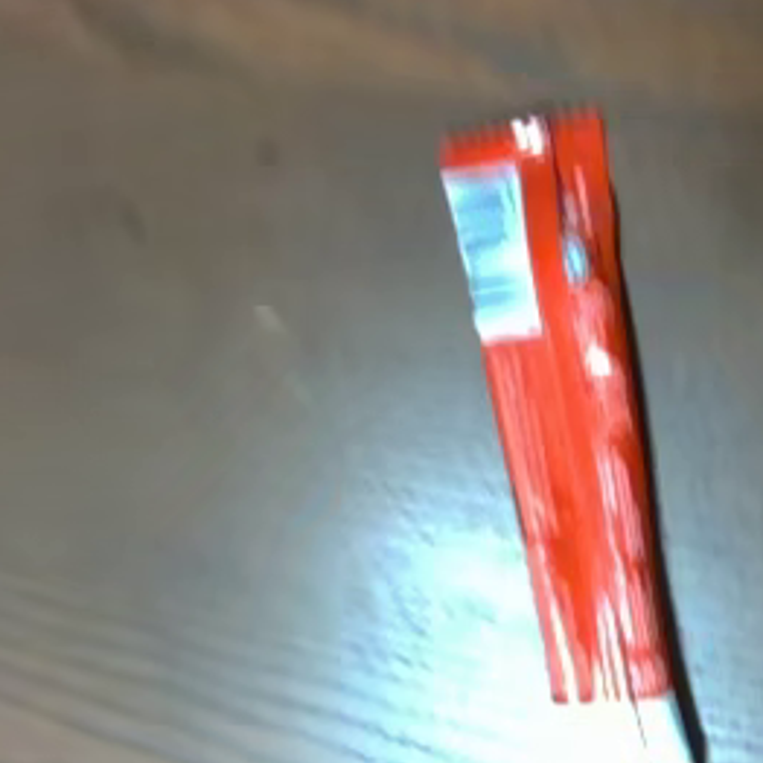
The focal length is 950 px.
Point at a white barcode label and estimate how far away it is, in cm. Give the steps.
Position in the image: (484, 187)
Edges: (479, 170), (505, 337)
Apparent span = √((505 − 479)² + (337 − 170)²) = 169 px
True span ≈ 3.5 cm
Distance = focal length × true span ÷ apparent span = 950 × 3.5 ÷ 169 = 19.7 cm
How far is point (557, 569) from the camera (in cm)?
21.5
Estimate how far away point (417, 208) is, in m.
0.20
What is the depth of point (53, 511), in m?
0.24
